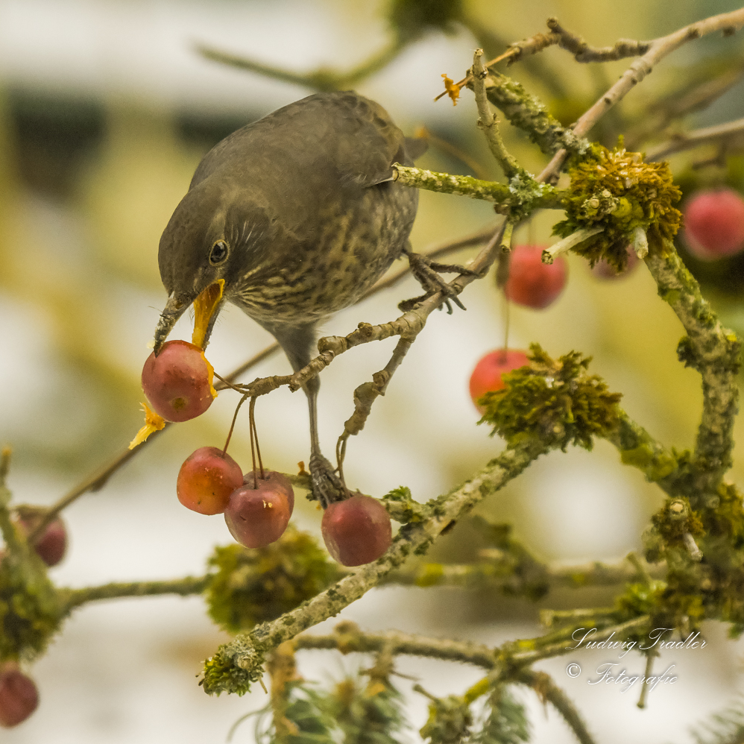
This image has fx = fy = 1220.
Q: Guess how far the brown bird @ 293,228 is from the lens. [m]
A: Its depth is about 0.435 m.
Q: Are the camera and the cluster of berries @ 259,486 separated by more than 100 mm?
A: yes
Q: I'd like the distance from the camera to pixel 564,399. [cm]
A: Approximately 38.2 cm.
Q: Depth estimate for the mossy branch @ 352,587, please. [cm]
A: 34.5 cm.
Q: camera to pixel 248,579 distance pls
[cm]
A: The camera is 44.1 cm from pixel 248,579.
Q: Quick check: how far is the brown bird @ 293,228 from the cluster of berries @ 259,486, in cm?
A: They're about 11.5 cm apart.
